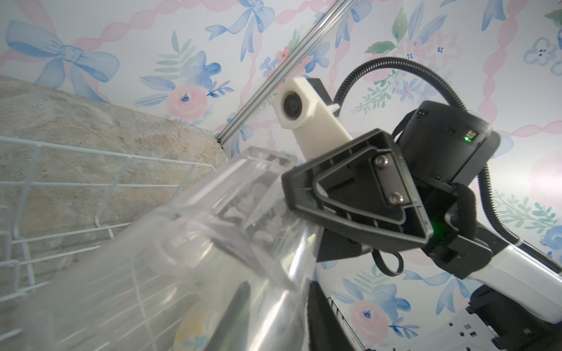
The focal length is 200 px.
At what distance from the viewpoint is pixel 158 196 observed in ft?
1.345

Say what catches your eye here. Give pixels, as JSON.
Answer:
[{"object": "clear glass cup", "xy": [213, 243]}]

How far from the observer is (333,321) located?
0.063 metres

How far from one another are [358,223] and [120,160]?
0.460 metres

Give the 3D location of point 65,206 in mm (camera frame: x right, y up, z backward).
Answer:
(-298, -35, -276)

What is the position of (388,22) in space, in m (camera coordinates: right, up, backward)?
(0.358, 0.470, -0.624)

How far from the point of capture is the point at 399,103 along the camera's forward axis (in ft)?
2.037

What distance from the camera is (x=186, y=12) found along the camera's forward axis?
0.420 m

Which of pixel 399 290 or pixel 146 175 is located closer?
pixel 146 175

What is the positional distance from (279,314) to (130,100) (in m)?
0.598

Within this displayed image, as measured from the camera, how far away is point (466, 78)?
1.822 ft

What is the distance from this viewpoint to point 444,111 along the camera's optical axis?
0.160 m

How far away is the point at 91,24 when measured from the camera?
34.1 cm

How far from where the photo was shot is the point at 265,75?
73.5 centimetres

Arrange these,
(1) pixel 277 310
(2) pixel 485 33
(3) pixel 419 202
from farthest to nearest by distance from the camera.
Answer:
1. (2) pixel 485 33
2. (3) pixel 419 202
3. (1) pixel 277 310

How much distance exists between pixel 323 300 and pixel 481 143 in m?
0.183

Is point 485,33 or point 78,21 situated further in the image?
point 485,33

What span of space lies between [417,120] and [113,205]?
43.7 cm
